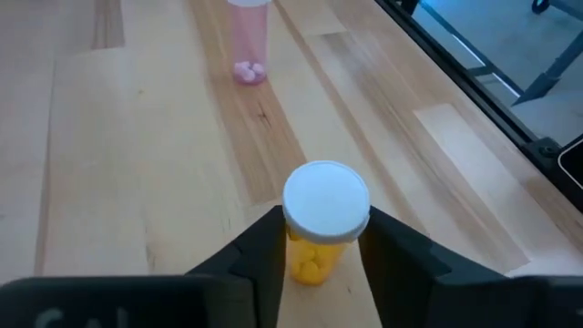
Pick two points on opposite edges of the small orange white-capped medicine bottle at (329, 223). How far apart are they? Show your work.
Real size ≈ 2.3 cm
Edge pixels: (287, 223), (367, 223)
Size in the image = 367 − 287 = 80 px
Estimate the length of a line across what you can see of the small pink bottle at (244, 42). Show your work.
Real size ≈ 2.2 cm
Edge pixels: (231, 42), (266, 42)
Size in the image = 266 − 231 = 35 px
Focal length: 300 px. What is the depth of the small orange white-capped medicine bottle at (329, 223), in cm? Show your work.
Distance from the camera = focal length × real size / size in the image = 300 × 2.3 / 80 = 8.6 cm
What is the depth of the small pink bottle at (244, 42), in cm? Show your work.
Distance from the camera = focal length × real size / size in the image = 300 × 2.2 / 35 = 18.9 cm
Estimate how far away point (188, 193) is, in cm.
15.2
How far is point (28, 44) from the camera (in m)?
0.205
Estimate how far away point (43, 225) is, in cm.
13.5
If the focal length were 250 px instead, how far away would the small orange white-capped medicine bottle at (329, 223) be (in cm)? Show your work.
Distance from the camera = focal length × real size / size in the image = 250 × 2.3 / 80 = 7.2 cm
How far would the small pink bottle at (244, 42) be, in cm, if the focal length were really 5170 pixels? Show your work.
Distance from the camera = focal length × real size / size in the image = 5170 × 2.2 / 35 = 325.0 cm
